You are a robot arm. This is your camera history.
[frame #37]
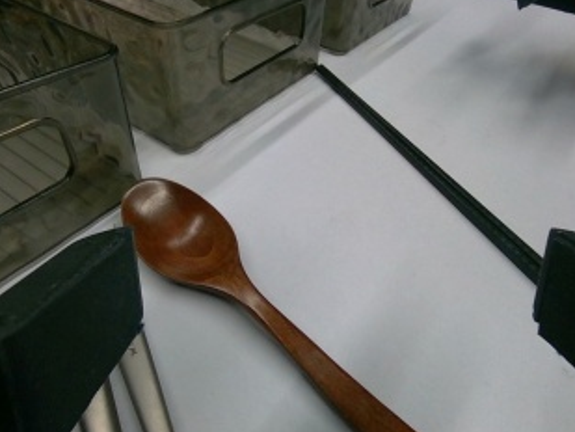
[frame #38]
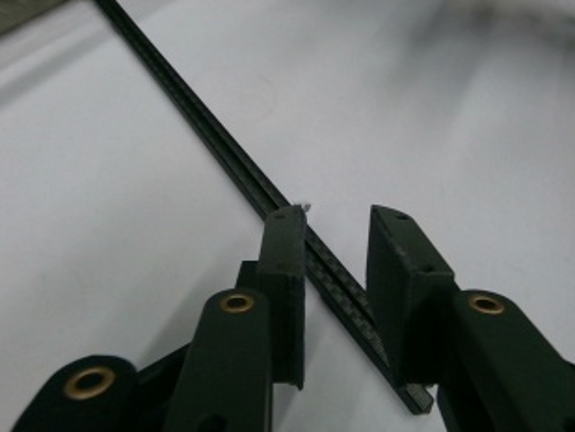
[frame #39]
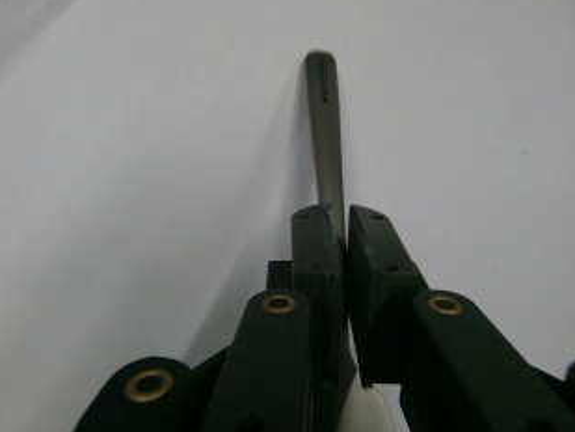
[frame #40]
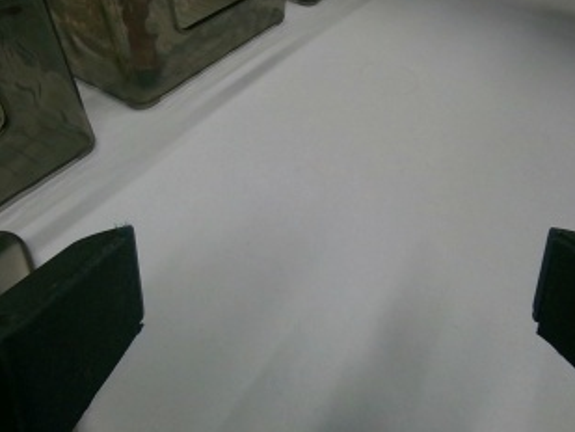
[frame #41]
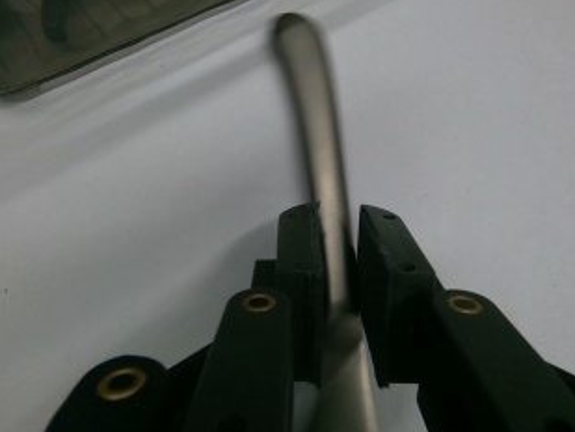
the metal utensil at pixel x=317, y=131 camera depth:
13.2 centimeters
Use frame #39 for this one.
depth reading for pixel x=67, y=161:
14.7 centimeters
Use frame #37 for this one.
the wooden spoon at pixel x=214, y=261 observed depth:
18.0 centimeters
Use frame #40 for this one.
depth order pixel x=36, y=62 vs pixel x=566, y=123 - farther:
pixel x=566, y=123
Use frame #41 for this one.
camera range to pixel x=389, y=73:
14.5 centimeters
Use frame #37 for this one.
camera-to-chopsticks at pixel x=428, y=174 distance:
24.3 centimeters
